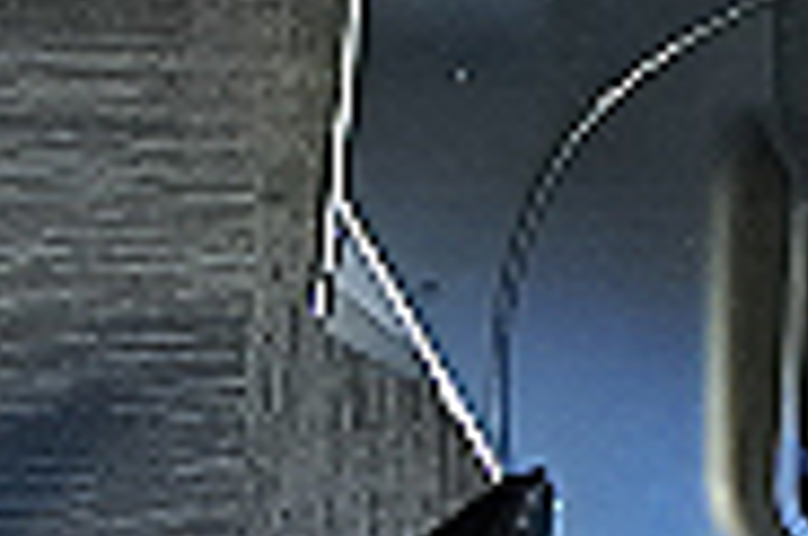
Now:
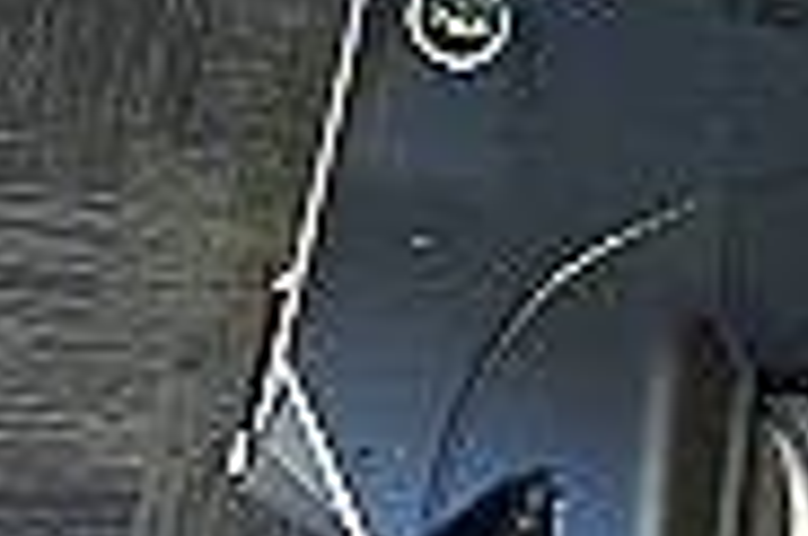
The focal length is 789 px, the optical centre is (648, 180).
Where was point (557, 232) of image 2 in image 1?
[600, 57]
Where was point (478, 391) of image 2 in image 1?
[533, 221]
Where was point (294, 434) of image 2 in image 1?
[362, 270]
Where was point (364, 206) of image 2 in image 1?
[401, 44]
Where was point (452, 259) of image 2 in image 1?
[495, 90]
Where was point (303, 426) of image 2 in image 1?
[368, 262]
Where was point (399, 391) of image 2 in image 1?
[455, 224]
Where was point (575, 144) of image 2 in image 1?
out of view
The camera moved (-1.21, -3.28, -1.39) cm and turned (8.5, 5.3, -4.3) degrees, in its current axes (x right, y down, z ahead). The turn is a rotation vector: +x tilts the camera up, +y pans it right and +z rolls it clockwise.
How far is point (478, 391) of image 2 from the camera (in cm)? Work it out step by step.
Same point in image 1: (533, 221)
Lens distortion: small
Without the rotation = (533, 221) rotated by (-8.5, -5.3, 4.3) degrees = (447, 330)
Disparity in y = 330 - 391 = -61 px
Pixels from centre = 330 - 180 = 150 px
Depth = (focal length × move down - pixels from centre × move ahead) / disparity = (789 × (-3.28) - 150 × (-1.39)) / (-61) = (-2587.92 - (-208.5)) / (-61) = -2379.42 / (-61) = 39.0 cm
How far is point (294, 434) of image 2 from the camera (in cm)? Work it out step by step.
Same point in image 1: (362, 270)
Lens distortion: small
Without the rotation = (362, 270) rotated by (-8.5, -5.3, 4.3) degrees = (256, 371)
Disparity in y = 371 - 434 = -63 px
Pixels from centre = 371 - 180 = 191 px
Depth = (focal length × move down - pixels from centre × move ahead) / disparity = (789 × (-3.28) - 191 × (-1.39)) / (-63) = (-2587.92 - (-265.49)) / (-63) = -2322.43 / (-63) = 36.9 cm
